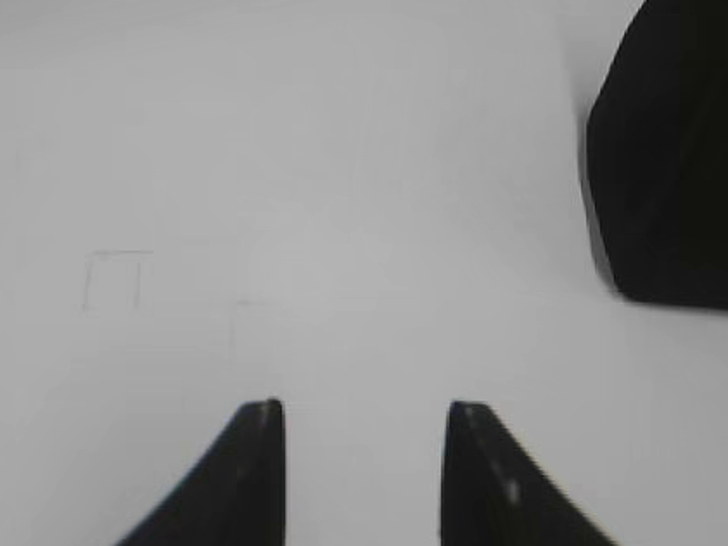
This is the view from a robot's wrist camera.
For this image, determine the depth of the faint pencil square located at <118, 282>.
Around 430 millimeters
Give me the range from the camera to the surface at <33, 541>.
Around 343 millimeters
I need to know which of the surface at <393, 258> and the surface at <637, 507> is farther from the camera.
The surface at <393, 258>
